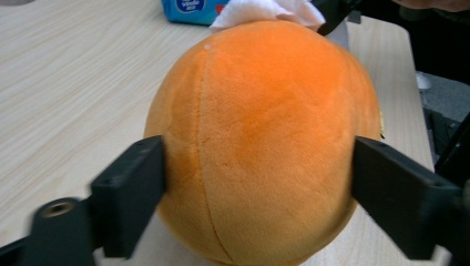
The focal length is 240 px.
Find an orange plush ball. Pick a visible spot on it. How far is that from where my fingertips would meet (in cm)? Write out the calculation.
Where the fingertips would meet: at (255, 149), depth ~ 11.4 cm
Orange plush ball: at (263, 108), depth ~ 7.9 cm
Forward = object depth - fingertip depth = 7.9 - 11.4 = -3.5 cm
Right of the fingertips ~ 0.0 cm
Down from the fingertips ~ -1.6 cm
Straight-line distance = sqrt(forward**2 + right**2 + down**2) = sqrt((-3.5)**2 + 0.0**2 + (-1.6)**2) = 3.8 cm
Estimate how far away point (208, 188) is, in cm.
7.7
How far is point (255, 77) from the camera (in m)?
0.080
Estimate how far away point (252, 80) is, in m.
0.080
